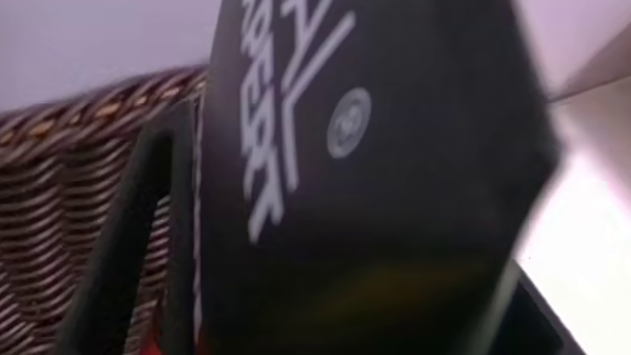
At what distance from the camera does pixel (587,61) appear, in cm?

roughly 43.9 cm

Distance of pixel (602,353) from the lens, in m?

roughly 0.360 m

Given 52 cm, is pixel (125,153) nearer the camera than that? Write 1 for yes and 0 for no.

1

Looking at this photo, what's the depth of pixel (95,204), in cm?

roughly 25.1 cm

